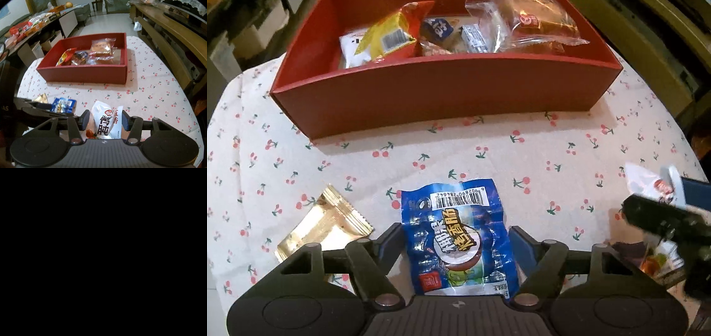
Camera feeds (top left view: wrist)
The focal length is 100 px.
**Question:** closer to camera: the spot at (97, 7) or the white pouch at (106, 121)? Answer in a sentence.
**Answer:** Of the spot at (97, 7) and the white pouch at (106, 121), the lower depth value goes to the white pouch at (106, 121).

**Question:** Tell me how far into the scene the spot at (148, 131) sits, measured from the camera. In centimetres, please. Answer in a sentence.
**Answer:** From the viewpoint of this photo, the spot at (148, 131) is 18.3 cm away.

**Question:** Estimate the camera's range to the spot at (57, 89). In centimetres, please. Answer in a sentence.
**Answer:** The camera sees the spot at (57, 89) at a depth of 28.5 cm.

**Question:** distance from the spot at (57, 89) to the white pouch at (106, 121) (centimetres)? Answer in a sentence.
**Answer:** The direct distance between the spot at (57, 89) and the white pouch at (106, 121) works out to 22.3 cm.

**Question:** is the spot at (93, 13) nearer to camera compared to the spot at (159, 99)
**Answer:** No.

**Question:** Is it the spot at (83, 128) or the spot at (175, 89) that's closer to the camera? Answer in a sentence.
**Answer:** When the spot at (83, 128) and the spot at (175, 89) are compared by distance to the camera, the closer is the spot at (83, 128).

